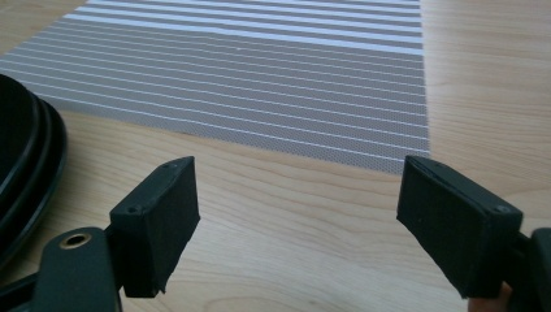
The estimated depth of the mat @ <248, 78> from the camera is 10.4 inches.
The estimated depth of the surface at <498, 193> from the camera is 7.0 inches.
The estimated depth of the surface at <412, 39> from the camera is 11.6 inches.
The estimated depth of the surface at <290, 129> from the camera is 8.7 inches.
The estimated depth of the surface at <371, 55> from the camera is 11.0 inches.
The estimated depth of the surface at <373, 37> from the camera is 11.8 inches.
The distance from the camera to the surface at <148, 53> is 11.9 inches.
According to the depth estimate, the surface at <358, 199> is 7.1 inches from the camera.
